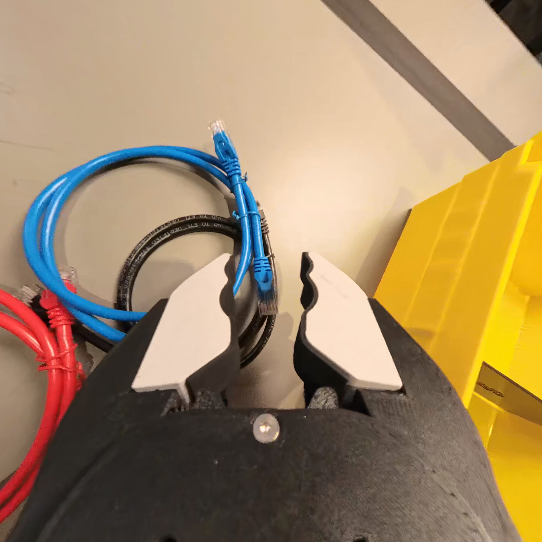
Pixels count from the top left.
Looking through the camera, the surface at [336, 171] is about 21cm away.
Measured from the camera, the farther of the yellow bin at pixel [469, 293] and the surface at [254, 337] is the surface at [254, 337].
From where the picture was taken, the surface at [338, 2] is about 23cm away.
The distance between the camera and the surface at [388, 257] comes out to 22cm.
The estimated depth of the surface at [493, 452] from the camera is 22cm.
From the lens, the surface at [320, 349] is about 7cm away.
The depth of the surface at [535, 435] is 21cm.
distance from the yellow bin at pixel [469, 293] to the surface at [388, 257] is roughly 10cm
